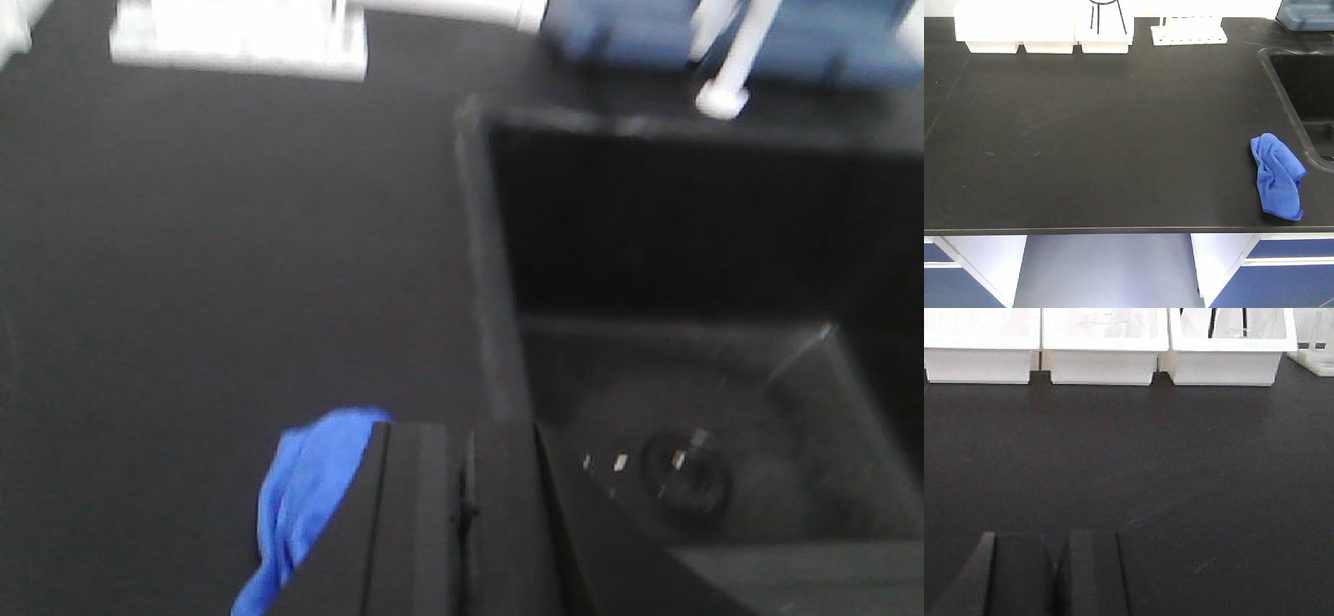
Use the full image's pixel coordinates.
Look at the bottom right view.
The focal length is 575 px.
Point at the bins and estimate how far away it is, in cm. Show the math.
Location: (1099, 358)
Opposite edges: (1042, 326), (1165, 326)
Size in pixels = 1165 - 1042 = 123 px
Actual size: about 15.0 cm
Depth = focal length * actual size / size in pixels = 575 * 15.0 / 123 = 70.1 cm
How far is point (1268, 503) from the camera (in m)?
0.477
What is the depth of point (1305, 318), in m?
0.908
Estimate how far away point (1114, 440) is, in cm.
58.0
